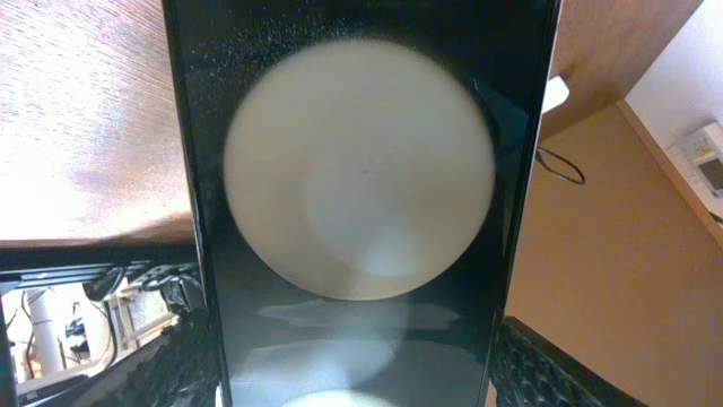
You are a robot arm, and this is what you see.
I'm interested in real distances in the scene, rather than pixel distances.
Question: How far does pixel [305, 163] sit from pixel [185, 138]?
Answer: 0.025m

Question: How far does pixel [251, 373] sit from pixel [546, 391]?
A. 0.015m
B. 0.007m
C. 0.069m
D. 0.032m
Answer: C. 0.069m

Question: How far does pixel [669, 370] sit from pixel [110, 277]?
A. 0.452m
B. 0.991m
Answer: B. 0.991m

Question: How much distance separates the camera from pixel [251, 373]?
A. 0.153m
B. 0.059m
C. 0.095m
D. 0.246m
Answer: C. 0.095m

Question: How far is pixel [110, 277] from where the picture was taken?
A. 0.432m
B. 0.890m
C. 1.833m
Answer: A. 0.432m

Question: At what distance from the camera does pixel [669, 370] appear?
A. 0.726m
B. 1.042m
C. 0.506m
D. 0.352m
Answer: A. 0.726m

